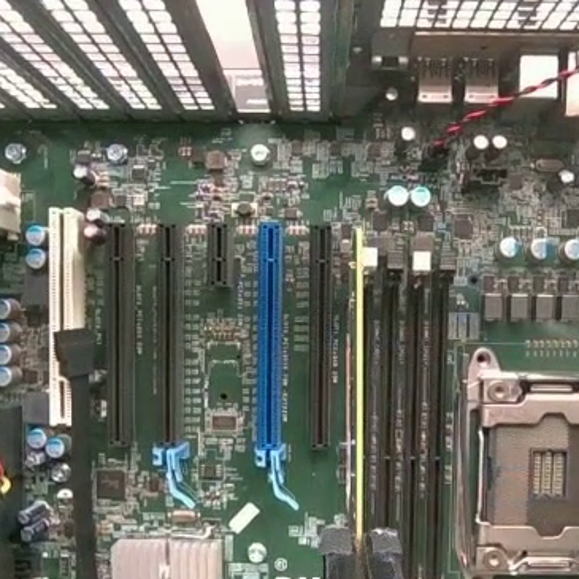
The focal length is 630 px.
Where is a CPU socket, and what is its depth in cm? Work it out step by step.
Location: (548, 460)
Opposite edges: (547, 574), (549, 374)
Span in pixels = √((549 - 547)² + (574 - 374)²) = 200 px
Actual span ≈ 8.3 cm
Distance = focal length × actual span / span in pixels = 630 × 8.3 / 200 = 26.1 cm
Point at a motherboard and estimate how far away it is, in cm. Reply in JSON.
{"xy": [229, 444], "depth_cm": 26.2}
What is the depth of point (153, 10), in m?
0.165
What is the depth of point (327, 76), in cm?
21.0
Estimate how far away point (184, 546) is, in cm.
25.9
